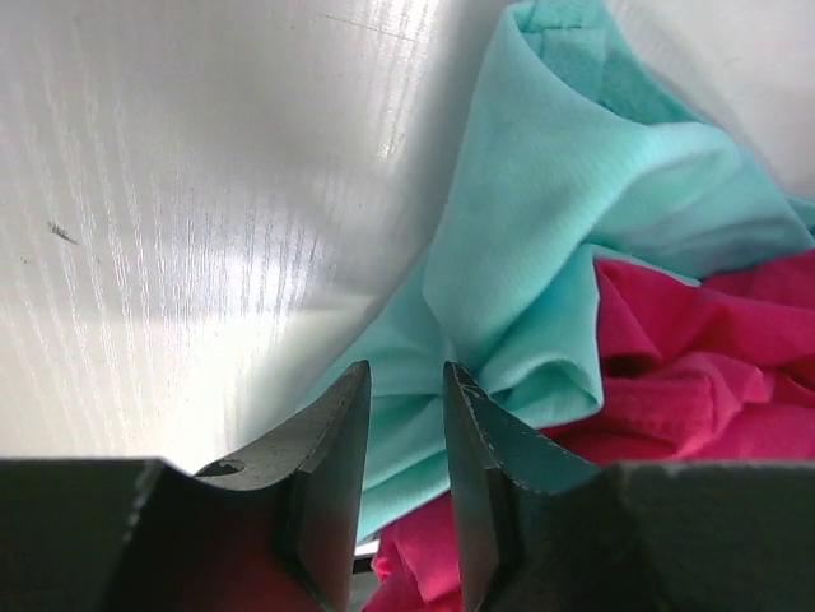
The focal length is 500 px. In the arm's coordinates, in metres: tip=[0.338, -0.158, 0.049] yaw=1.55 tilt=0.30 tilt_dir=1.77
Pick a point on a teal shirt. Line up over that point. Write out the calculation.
Teal shirt: at (587, 165)
Spot straight below the gripper: (381, 345)
Error right in the image ≈ 0.046 m
Error up in the image ≈ 0.064 m
Image right, in the arm's axes = (cos(yaw), sin(yaw)) = (cos(1.55), sin(1.55)) = (0.021, 1.000)
Image up, in the arm's axes = (-sin(yaw), cos(yaw)) = (-1.000, 0.021)
Move = error right × image right + error up × image up = 0.046 × (0.021, 1.000) + 0.064 × (-1.000, 0.021) = (-0.063, 0.047) m
New position = tip + move = (0.338, -0.158) + (-0.063, 0.047) = (0.275, -0.111) m
Distance to move = √((-0.063)² + 0.047²) = 0.079 m
Already lined up (within 0.02 m)? 0.079 ≥ 0.02, so no
